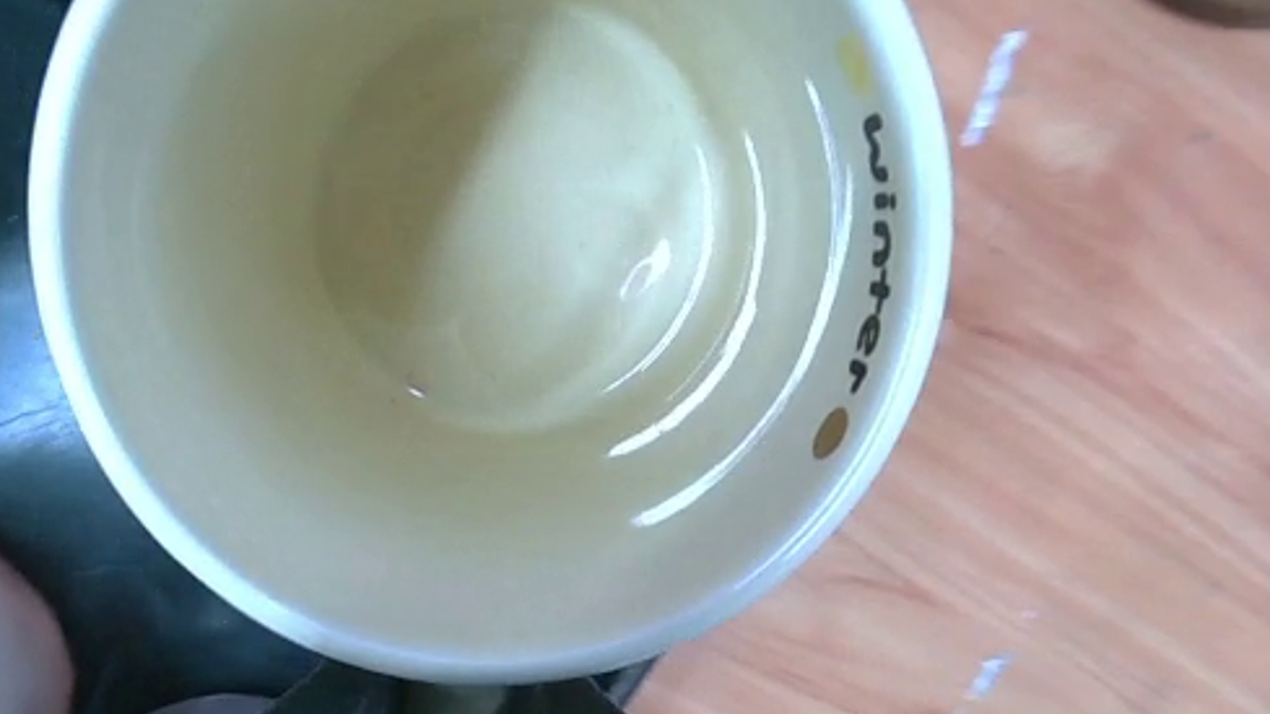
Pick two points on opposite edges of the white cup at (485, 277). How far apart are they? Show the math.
Actual span ≈ 7.9 cm
Edge pixels: (37, 277), (946, 277)
Apparent span = 946 − 37 = 909 px
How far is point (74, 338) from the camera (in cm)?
9.0
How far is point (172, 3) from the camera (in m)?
0.090
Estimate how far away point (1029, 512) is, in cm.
24.8
